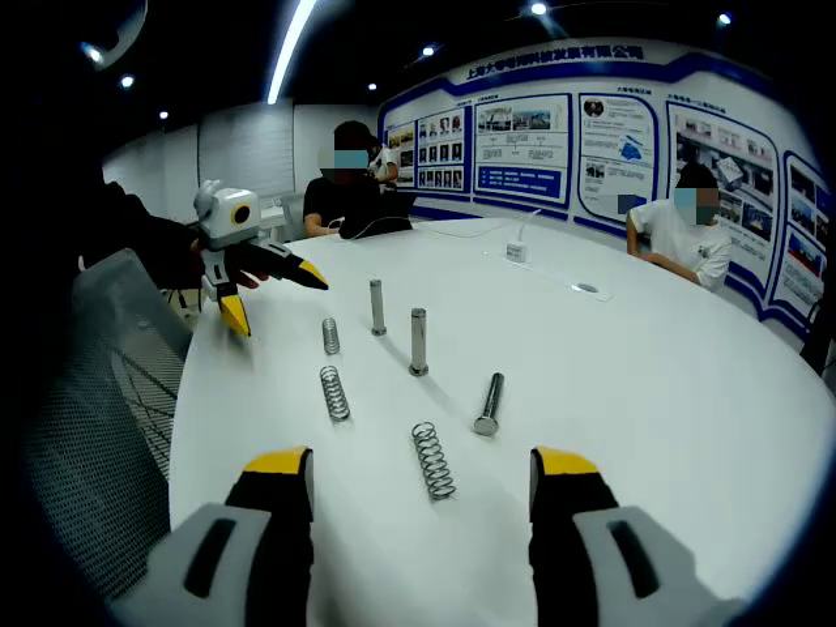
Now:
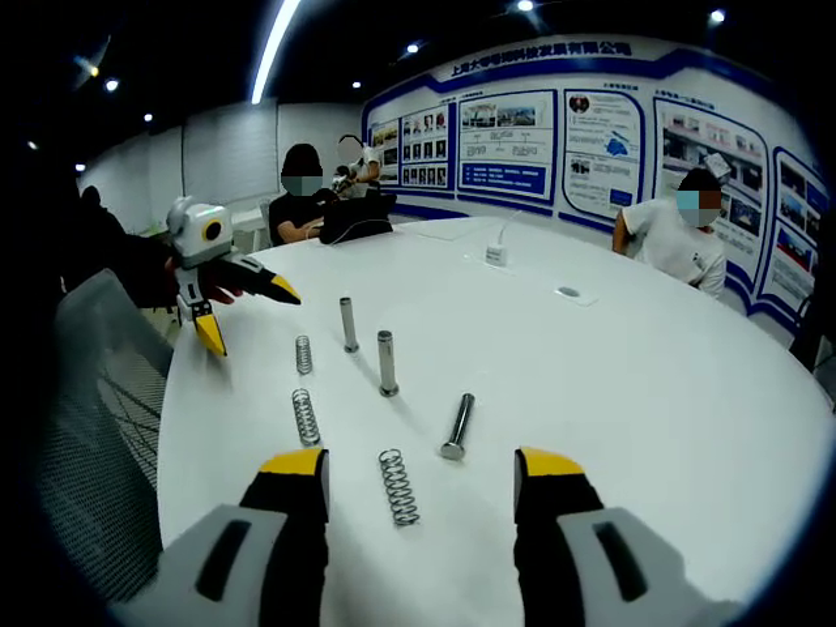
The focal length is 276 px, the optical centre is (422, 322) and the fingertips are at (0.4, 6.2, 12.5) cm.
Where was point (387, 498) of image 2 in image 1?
[421, 471]
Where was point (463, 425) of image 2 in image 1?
[494, 401]
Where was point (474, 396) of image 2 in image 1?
[503, 376]
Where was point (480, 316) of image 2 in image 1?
[503, 306]
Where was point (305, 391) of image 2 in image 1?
[333, 368]
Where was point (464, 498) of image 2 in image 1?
[495, 475]
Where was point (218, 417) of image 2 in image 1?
[239, 394]
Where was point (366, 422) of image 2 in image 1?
[395, 399]
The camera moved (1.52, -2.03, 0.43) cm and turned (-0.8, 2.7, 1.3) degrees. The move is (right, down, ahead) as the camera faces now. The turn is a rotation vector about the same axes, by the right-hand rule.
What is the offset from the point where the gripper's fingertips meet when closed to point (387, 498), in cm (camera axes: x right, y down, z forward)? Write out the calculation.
In image 1: (421, 471)
Lens distortion: too large to triangulate
Estimated depth ≈ 14.6 cm
Right of the camera ≈ -2.2 cm
Down from the camera ≈ 10.9 cm
Offset = (right, down, depth) - fingertips = (-2.2, 10.9, 14.6) - (0.4, 6.2, 12.5) = (-2.6, 4.7, 2.1) cm
If I closed now, would that point be between the fingertips? no
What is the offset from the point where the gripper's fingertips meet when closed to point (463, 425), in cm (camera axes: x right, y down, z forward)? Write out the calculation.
In image 1: (494, 401)
Lens distortion: small
Corrected for the turn = (494, 401) rotated by (0.8, -2.7, -1.3) degrees = (482, 395)
Shift in y = 395 - 425 = -30 px
Pixels from centre = 395 - 322 = 73 px
Depth = (focal length * move down - pixels from centre * move ahead) / shift = (276 * (-2.03) - 73 * 0.43) / (-30) = (-560.28 - 31.39) / (-30) = -591.67 / (-30) = 19.7 cm
Right of the camera ≈ 3.1 cm
Down from the camera ≈ 7.7 cm
Offset = (right, down, depth) - fingertips = (3.1, 7.7, 19.7) - (0.4, 6.2, 12.5) = (2.7, 1.5, 7.2) cm
If I closed now, would that point be between the fingertips? no
